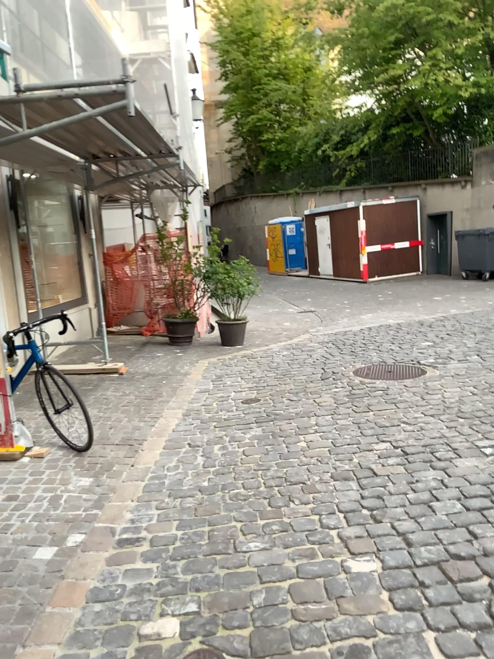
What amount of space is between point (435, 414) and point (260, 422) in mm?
1343

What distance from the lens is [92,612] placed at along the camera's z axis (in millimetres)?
2207

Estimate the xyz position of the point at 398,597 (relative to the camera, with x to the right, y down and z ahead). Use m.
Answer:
(0.60, 1.07, 2.16)

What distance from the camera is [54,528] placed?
285 cm

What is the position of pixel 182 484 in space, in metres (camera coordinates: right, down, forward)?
(-0.39, 0.94, 3.30)

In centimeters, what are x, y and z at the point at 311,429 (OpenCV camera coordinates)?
(47, 76, 405)

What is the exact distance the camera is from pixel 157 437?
4.09 m

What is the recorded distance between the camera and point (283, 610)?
2.14 meters

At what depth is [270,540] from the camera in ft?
8.63

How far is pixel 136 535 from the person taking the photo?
2.76 metres

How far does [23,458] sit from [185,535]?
1.58 metres

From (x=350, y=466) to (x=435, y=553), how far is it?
99 centimetres

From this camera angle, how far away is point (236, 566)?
2451mm

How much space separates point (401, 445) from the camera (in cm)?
363

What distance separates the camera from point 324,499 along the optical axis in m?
2.99

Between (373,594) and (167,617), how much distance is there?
2.70ft
